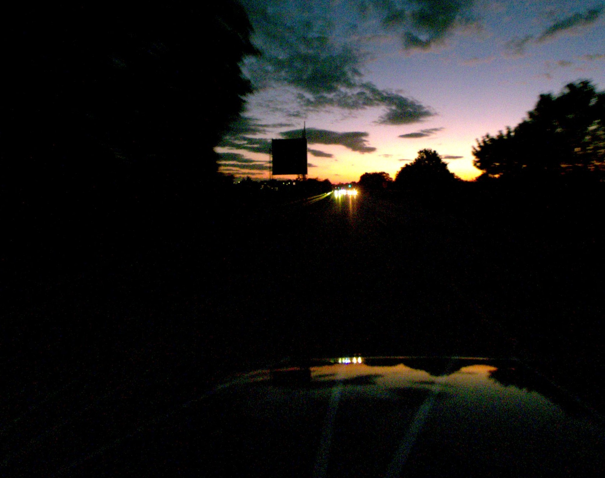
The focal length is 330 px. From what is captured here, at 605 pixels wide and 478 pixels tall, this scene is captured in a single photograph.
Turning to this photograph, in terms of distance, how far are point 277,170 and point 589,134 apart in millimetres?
29481

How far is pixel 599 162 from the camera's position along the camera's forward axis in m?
24.5

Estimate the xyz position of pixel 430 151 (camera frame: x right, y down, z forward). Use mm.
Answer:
(30615, -20976, 72564)

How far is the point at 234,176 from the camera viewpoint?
16.2 metres

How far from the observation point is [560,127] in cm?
2572

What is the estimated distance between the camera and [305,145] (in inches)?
1281

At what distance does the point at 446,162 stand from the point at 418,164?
655 centimetres

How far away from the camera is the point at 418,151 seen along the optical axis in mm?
73774

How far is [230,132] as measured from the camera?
1316 centimetres

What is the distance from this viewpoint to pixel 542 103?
88.8 feet

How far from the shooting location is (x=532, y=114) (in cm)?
2790

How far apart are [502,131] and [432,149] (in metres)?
39.2

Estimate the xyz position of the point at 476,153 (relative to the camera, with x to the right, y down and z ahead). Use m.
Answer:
(23.18, -11.46, 39.73)

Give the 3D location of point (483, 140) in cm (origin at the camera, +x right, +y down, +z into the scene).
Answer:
(2324, -1261, 3798)

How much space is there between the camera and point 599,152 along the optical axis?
23.6 meters
